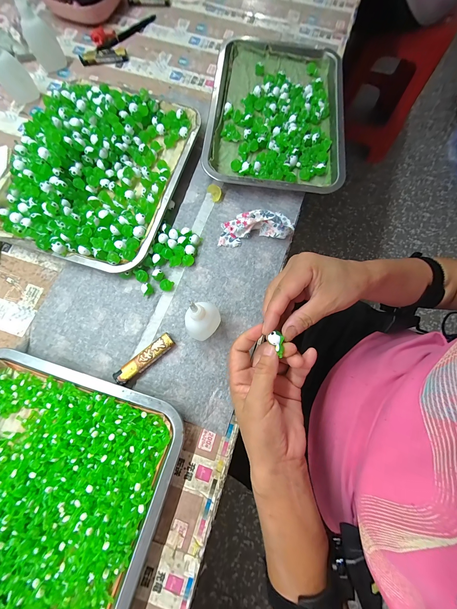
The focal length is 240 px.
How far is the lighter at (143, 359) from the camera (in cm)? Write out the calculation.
Endpoints: (116, 382), (171, 337)
Real size ≈ 8.8 cm
Size in pixels = √((171 − 116)² + (382 − 337)²) = 71 px
Depth = focal length × real size / size in pixels = 240 × 8.8 / 71 = 29.7 cm
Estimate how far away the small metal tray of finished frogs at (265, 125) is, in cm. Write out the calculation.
Endpoints: (275, 42), (275, 189)
Real size ≈ 23.4 cm
Size in pixels = 189 − 42 = 147 px
Depth = focal length × real size / size in pixels = 240 × 23.4 / 147 = 38.2 cm
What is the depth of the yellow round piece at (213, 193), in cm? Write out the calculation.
Endpoints: (214, 184), (214, 202)
Real size ≈ 2.8 cm
Size in pixels = 202 − 184 = 18 px
Depth = focal length × real size / size in pixels = 240 × 2.8 / 18 = 37.3 cm
